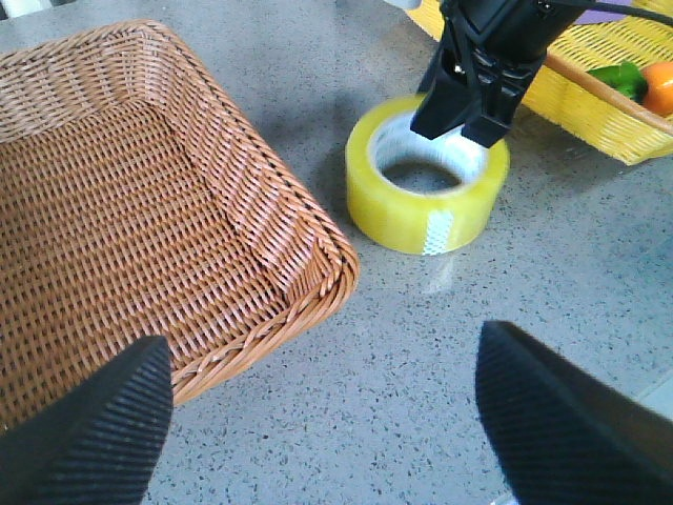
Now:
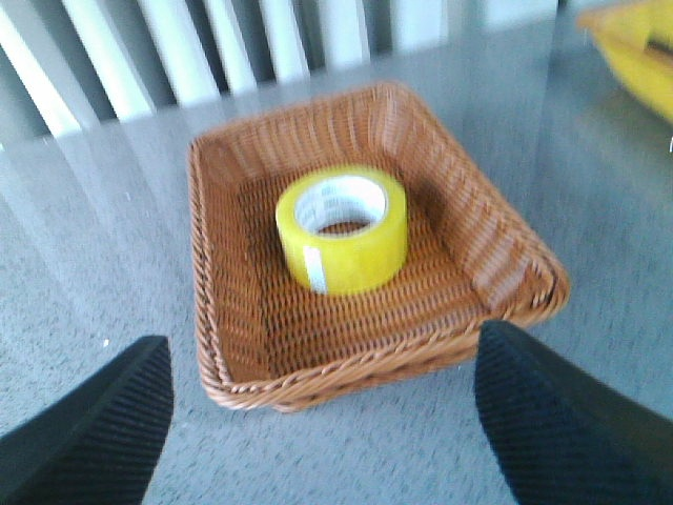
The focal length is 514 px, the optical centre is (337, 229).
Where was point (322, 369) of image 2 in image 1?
hidden
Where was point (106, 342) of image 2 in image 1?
out of view
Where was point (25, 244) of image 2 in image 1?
out of view
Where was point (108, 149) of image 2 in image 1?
out of view
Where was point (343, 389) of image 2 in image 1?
hidden
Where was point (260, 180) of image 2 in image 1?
out of view
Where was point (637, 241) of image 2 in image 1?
[429, 188]
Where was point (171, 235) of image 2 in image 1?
out of view
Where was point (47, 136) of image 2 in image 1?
out of view
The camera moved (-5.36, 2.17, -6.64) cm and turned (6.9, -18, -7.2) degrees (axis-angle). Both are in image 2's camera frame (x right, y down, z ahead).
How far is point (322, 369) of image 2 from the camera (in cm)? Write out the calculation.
In image 1: hidden, so can't triangulate
Depth by eye ≈ 30.4 cm
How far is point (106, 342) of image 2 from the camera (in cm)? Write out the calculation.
In image 1: out of view, so can't triangulate
Depth by eye ≈ 43.0 cm
